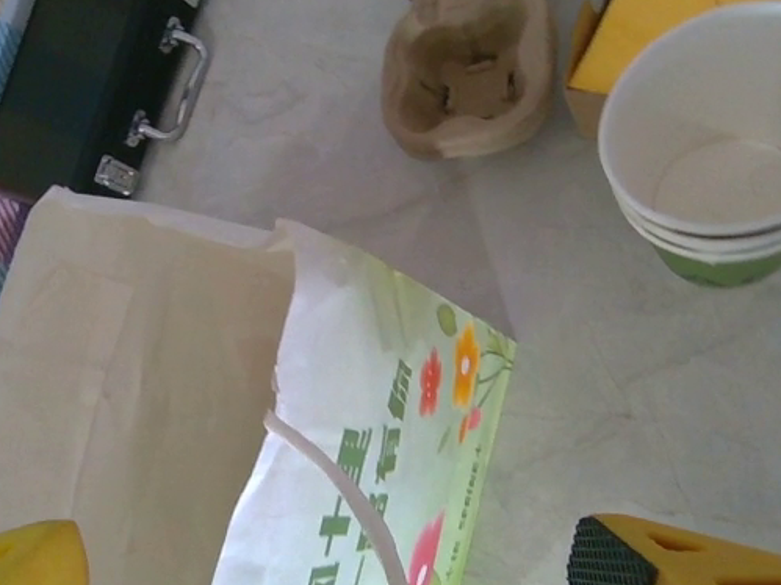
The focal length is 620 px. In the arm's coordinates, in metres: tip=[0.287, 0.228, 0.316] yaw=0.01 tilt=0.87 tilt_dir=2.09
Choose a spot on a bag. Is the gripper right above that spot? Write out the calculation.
Bag: pixel (151, 329)
Spot straight below the gripper: (597, 502)
Gap right in the image ≈ -0.111 m
Gap up in the image ≈ 0.065 m
Image right, in the arm's axes = (cos(yaw), sin(yaw)) = (cos(0.01), sin(0.01)) = (1.000, 0.010)
Image up, in the arm's axes = (-sin(yaw), cos(yaw)) = (-0.010, 1.000)
Move = gap right × image right + gap up × image up = -0.111 × (1.000, 0.010) + 0.065 × (-0.010, 1.000) = (-0.112, 0.064) m
Target = tip + move = (0.287, 0.228) + (-0.112, 0.064) = (0.175, 0.292) m
Distance to move = √((-0.112)² + 0.064²) = 0.129 m
Lined up (within 0.02 m)? 0.129 ≥ 0.02, so no
